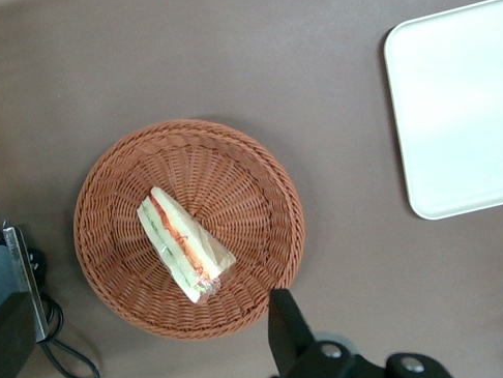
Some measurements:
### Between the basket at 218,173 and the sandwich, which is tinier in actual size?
The sandwich

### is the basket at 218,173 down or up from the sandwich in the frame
Up

